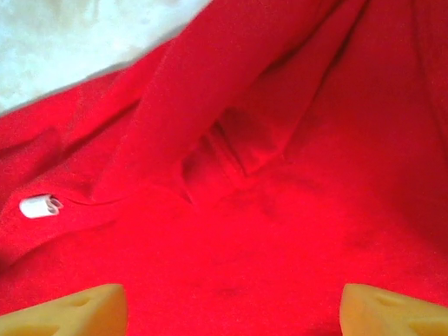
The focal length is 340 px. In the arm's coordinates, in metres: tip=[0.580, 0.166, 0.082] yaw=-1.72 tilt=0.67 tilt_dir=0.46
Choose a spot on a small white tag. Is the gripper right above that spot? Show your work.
Small white tag: pixel (42, 207)
Where the gripper would land: (291, 262)
Offset right in the image ≈ -0.120 m
Offset up in the image ≈ 0.023 m
Image right, in the arm's axes = (cos(yaw), sin(yaw)) = (cos(-1.72), sin(-1.72)) = (-0.149, -0.989)
Image up, in the arm's axes = (-sin(yaw), cos(yaw)) = (0.989, -0.149)
Move = offset right * image right + offset up * image up = -0.120 * (-0.149, -0.989) + 0.023 * (0.989, -0.149) = (0.041, 0.115) m
Goal = tip + move = (0.580, 0.166) + (0.041, 0.115) = (0.621, 0.281) m
Length of the move = sqrt(0.041^2 + 0.115^2) = 0.122 m
Lined up (within 0.02 m)? 0.122 >= 0.02, so no
